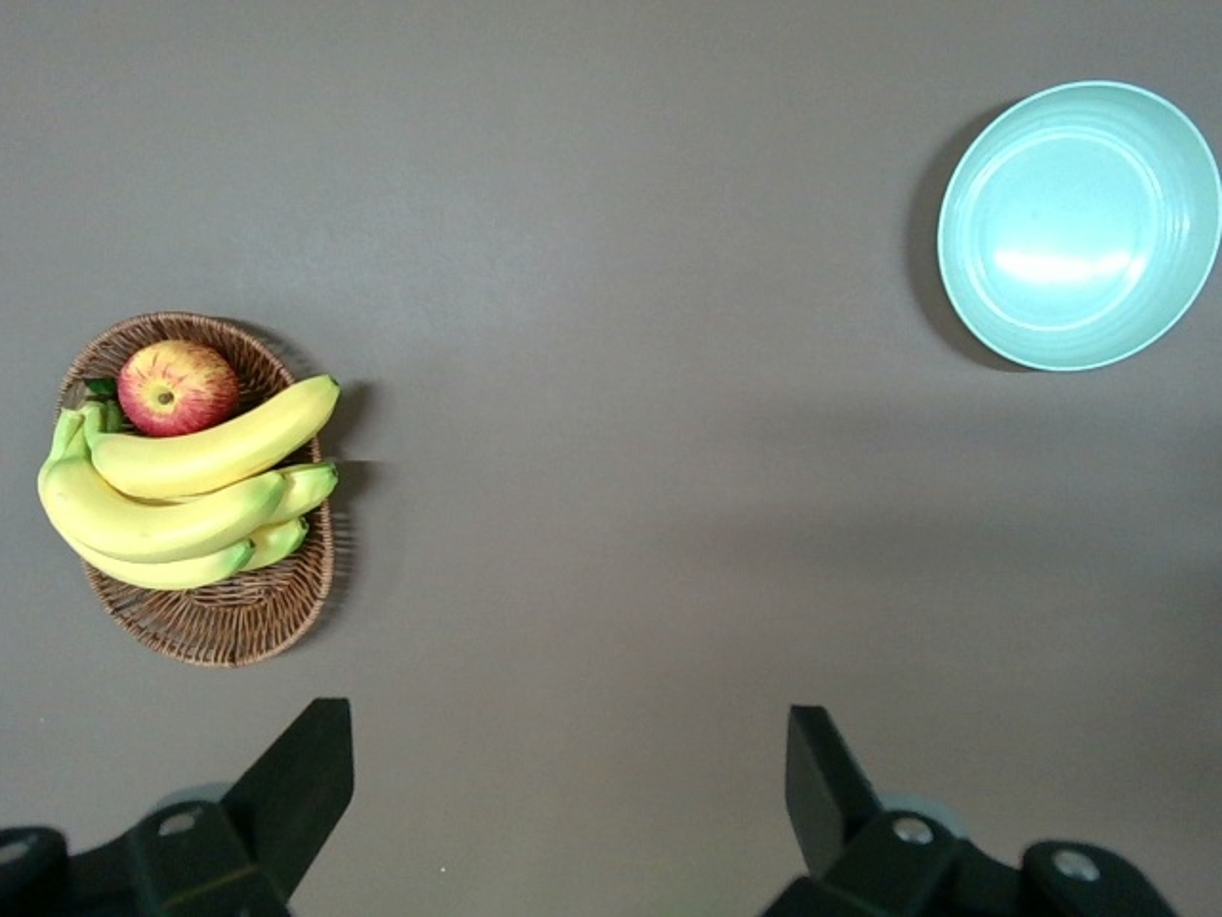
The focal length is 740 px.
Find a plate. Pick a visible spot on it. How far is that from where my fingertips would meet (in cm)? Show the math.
Where the fingertips would meet: pixel (570, 746), depth ≈ 16.4 cm
Plate: pixel (1081, 224), depth ≈ 53.8 cm
Ahead = object depth - fingertip depth = 53.8 - 16.4 = 37.4 cm
Right of the fingertips ≈ 35.1 cm
Down from the fingertips ≈ -24.0 cm
Distance = sqrt(ahead^2 + right^2 + down^2) = sqrt(37.4^2 + 35.1^2 + (-24.0)^2) = 56.6 cm
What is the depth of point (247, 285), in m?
0.57
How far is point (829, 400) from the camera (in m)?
0.57
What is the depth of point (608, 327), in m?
0.57
